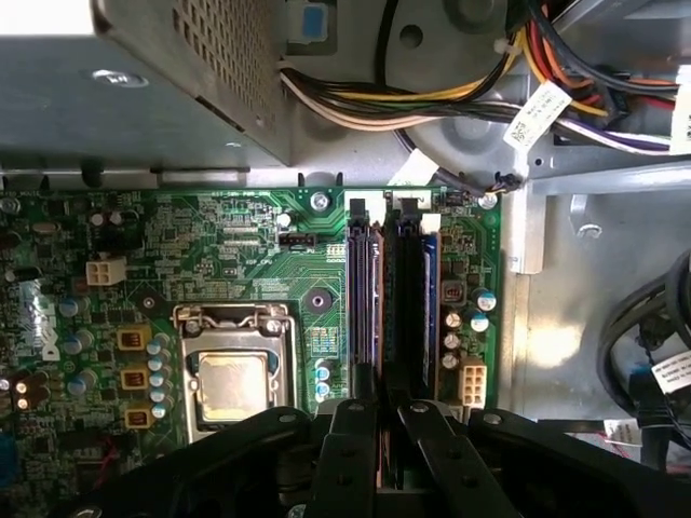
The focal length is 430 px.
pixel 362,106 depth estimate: 172 mm
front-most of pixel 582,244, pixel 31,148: pixel 31,148
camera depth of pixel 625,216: 202 mm
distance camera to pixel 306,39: 181 mm
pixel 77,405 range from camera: 194 mm
